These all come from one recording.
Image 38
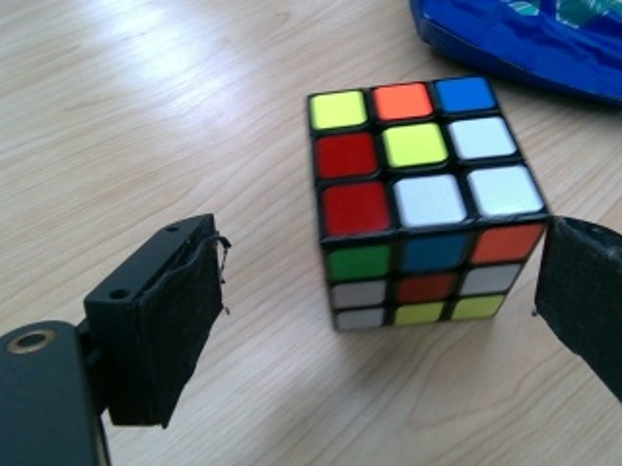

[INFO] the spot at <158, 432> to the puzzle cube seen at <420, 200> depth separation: 32 millimetres
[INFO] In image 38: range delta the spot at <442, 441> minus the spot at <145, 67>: -125 millimetres
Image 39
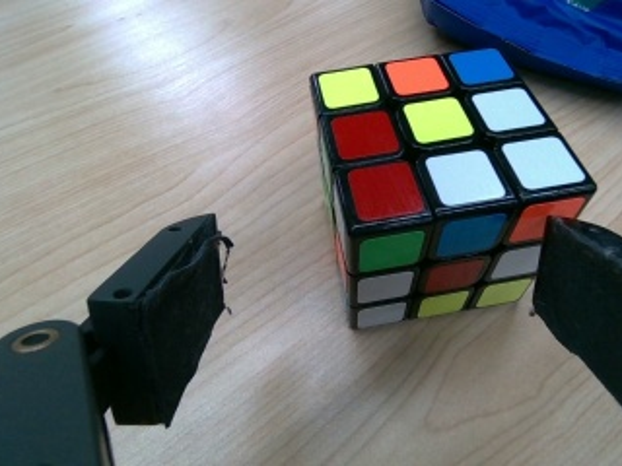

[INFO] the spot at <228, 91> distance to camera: 206 millimetres
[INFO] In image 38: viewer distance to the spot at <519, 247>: 92 millimetres
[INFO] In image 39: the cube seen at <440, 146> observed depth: 84 millimetres
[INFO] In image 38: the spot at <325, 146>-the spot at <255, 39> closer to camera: The spot at <325, 146>
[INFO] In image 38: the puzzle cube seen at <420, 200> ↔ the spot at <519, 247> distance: 25 millimetres
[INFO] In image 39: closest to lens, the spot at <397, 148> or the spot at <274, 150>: The spot at <397, 148>
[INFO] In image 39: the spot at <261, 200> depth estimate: 166 millimetres
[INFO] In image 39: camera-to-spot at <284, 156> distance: 178 millimetres
